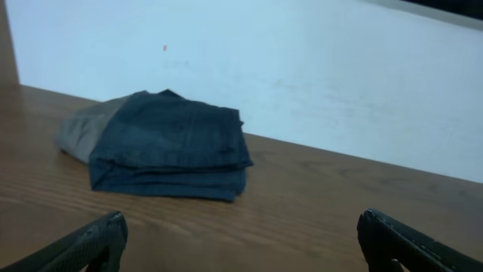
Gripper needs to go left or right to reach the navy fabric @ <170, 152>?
From what I can see, left.
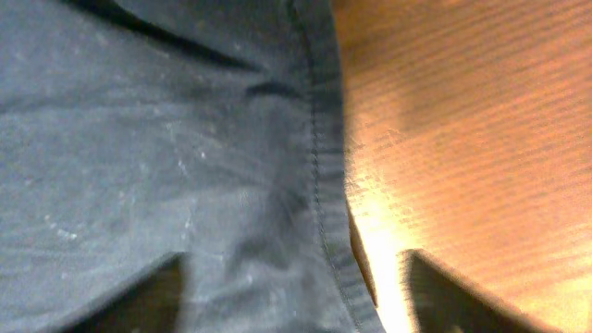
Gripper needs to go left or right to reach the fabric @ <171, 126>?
From what I can see, left.
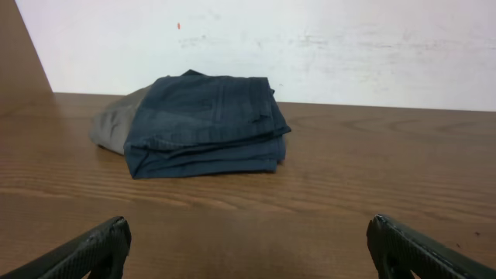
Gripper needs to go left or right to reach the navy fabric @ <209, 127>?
From what I can see, left.
